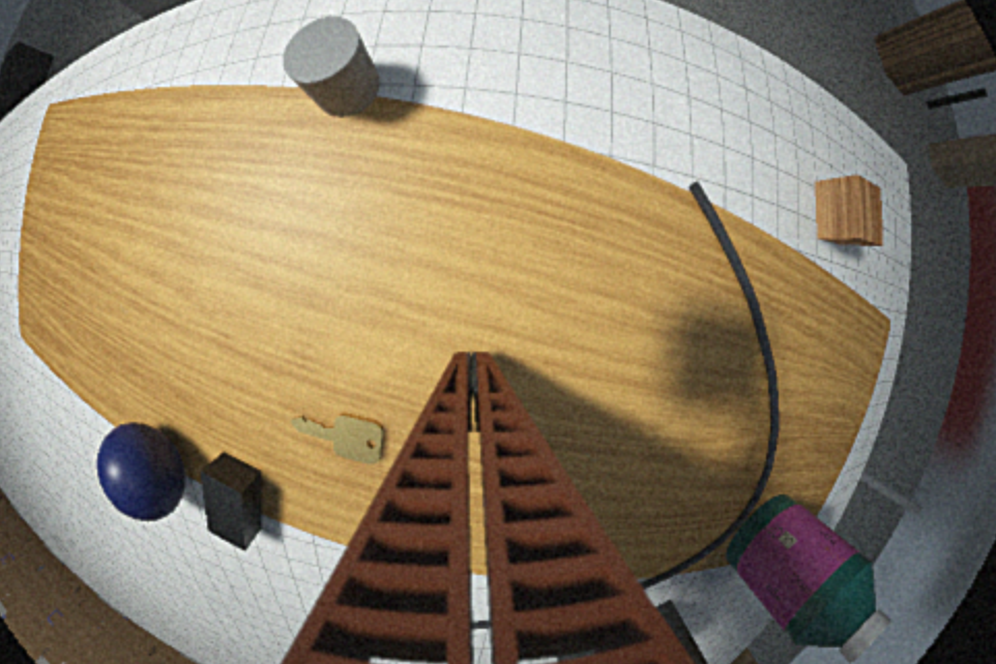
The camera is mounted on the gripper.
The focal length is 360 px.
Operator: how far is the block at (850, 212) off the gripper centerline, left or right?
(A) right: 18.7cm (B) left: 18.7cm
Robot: (A)
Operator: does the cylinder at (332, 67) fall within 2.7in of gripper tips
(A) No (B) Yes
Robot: (A)
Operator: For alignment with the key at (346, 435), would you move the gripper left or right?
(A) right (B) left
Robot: (B)
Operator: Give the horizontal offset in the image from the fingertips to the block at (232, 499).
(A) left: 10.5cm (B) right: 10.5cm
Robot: (A)
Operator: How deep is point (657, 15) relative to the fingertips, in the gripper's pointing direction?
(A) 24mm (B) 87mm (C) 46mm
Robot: (C)
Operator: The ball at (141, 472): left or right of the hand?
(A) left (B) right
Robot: (A)
